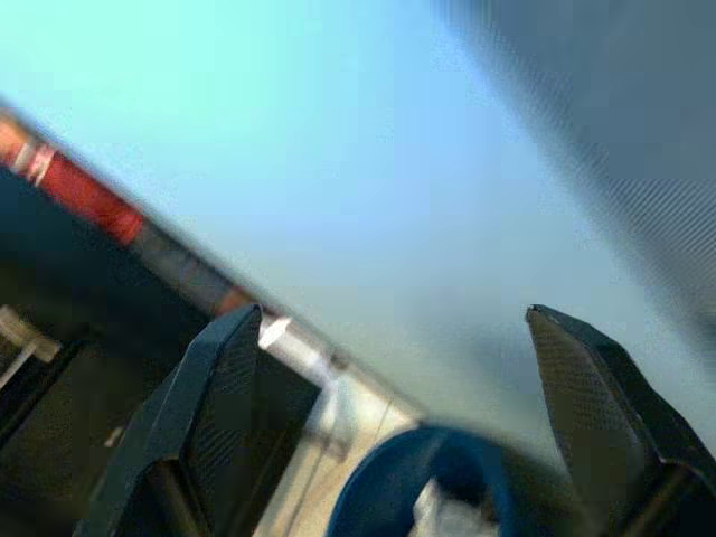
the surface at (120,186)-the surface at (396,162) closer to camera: The surface at (396,162).
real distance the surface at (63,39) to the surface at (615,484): 11 inches.
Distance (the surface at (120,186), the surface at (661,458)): 14 inches.
